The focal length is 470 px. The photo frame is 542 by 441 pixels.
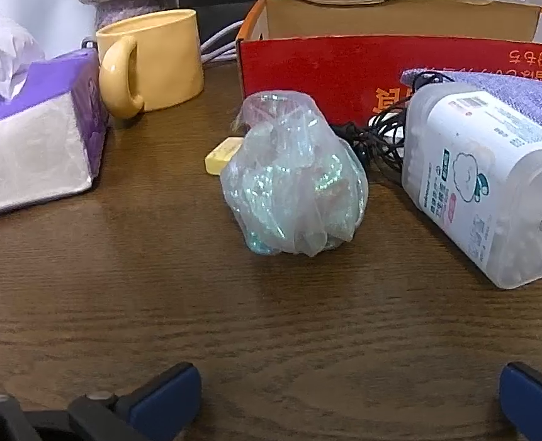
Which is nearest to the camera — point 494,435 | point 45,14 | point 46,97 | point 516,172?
point 494,435

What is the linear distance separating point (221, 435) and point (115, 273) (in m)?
0.107

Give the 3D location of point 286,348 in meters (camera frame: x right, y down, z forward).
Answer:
(0.005, 0.048, 0.172)

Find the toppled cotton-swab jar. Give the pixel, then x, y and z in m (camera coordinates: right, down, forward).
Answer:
(486, 182), at (0.082, -0.016, 0.167)

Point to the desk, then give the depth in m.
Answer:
(39, 283), 0.222 m

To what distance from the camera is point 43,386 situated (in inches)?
6.55

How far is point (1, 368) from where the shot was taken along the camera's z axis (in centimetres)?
17.6

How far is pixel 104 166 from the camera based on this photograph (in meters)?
0.323

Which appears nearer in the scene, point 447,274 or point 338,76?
point 447,274

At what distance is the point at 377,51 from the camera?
265 mm

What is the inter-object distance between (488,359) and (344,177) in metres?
0.093

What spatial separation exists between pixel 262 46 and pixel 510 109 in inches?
5.91

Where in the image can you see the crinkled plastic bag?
[294, 185]

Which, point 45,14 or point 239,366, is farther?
point 45,14

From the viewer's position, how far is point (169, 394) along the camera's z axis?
0.394ft

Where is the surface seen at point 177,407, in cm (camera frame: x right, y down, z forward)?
(-2.8, 5.2, 12.4)

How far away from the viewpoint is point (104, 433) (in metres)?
0.079

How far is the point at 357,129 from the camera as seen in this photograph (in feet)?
0.883

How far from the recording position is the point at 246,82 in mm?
284

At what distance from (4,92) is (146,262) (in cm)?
15.2
